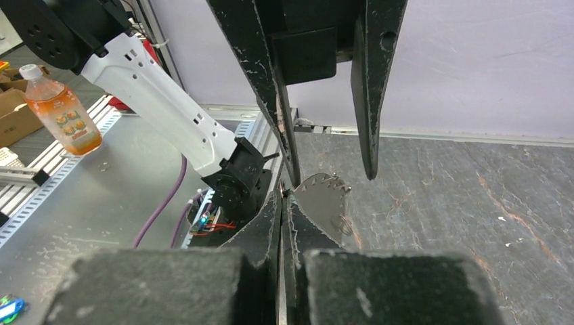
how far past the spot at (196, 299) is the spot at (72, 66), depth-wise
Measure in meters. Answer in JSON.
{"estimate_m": 0.290}
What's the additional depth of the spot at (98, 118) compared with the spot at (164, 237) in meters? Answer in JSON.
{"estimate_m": 0.269}
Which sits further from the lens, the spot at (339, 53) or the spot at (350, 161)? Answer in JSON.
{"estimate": "spot at (350, 161)"}
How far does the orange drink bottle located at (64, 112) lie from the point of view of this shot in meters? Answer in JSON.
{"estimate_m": 0.591}
